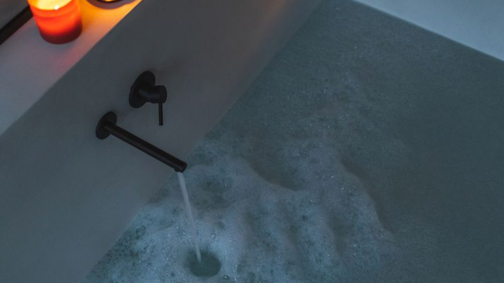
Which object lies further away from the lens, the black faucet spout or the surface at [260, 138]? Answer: the surface at [260, 138]
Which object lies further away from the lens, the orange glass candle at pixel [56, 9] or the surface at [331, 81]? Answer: the surface at [331, 81]
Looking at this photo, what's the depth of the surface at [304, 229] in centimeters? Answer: 194 centimeters
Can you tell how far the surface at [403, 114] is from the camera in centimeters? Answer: 213 centimeters
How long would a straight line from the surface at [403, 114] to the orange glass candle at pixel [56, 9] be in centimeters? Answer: 82 centimeters
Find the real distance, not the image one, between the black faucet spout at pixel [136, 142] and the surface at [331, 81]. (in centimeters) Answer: 62 centimeters
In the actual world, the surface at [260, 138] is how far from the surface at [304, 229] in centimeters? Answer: 23 centimeters
